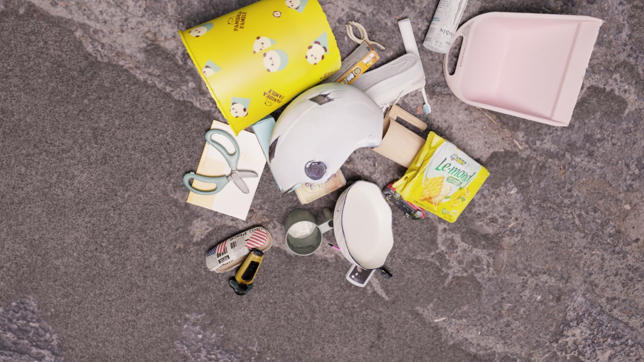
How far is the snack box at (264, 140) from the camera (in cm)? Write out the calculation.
Opposite edges: (261, 119), (290, 191)
True size ≈ 17.4 cm
Apparent size = √((290 - 261)² + (191 - 119)²) = 78 px
Focal length ≈ 460 px
Depth = focal length × true size / apparent size = 460 × 17.4 / 78 = 102.6 cm
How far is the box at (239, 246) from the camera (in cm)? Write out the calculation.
Opposite edges: (206, 266), (269, 232)
True size ≈ 16.8 cm
Apparent size = √((269 - 206)² + (266 - 232)²) = 72 px
Depth = focal length × true size / apparent size = 460 × 16.8 / 72 = 107.3 cm
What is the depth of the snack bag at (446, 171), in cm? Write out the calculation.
Opposite edges: (456, 146), (414, 205)
True size ≈ 16.8 cm
Apparent size = √((456 - 414)² + (205 - 146)²) = 72 px
Depth = focal length × true size / apparent size = 460 × 16.8 / 72 = 107.3 cm
